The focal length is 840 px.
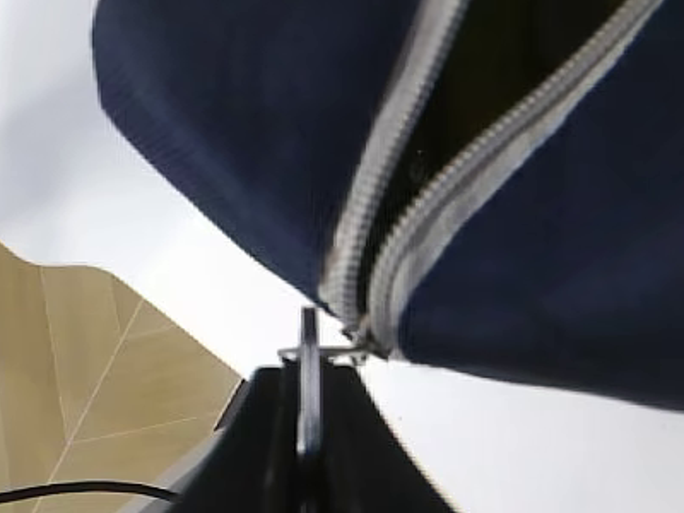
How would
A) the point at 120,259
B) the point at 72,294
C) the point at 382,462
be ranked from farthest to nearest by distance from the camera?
the point at 72,294
the point at 120,259
the point at 382,462

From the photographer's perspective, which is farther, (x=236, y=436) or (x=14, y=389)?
(x=14, y=389)

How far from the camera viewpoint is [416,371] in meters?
0.333

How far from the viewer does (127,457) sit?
1393mm

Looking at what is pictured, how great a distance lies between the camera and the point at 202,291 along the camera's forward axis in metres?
0.375

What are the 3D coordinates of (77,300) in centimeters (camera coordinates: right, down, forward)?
(-45.3, 7.5, 142.5)

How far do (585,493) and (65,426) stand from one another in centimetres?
130.4

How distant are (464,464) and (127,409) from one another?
3.780 ft

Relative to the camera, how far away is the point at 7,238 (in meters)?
0.428

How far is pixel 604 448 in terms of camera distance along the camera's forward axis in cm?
30.2

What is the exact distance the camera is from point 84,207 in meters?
0.405

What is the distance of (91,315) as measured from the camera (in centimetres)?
141.1

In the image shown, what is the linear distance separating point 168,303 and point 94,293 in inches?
42.49

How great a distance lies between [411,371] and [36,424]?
1.363 metres

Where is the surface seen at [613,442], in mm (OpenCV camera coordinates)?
(95, 65, 301)

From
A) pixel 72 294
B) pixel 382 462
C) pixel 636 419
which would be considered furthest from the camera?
pixel 72 294

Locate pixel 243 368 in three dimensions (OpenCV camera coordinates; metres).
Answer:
(-0.043, 0.049, 0.365)

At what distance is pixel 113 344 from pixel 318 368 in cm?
133.9

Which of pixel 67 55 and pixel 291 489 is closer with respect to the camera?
pixel 291 489

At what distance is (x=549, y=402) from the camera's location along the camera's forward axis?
1.017 feet

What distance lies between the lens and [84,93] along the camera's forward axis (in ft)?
1.334

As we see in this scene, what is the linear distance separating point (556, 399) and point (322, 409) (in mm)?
225

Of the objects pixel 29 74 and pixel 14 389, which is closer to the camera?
pixel 29 74
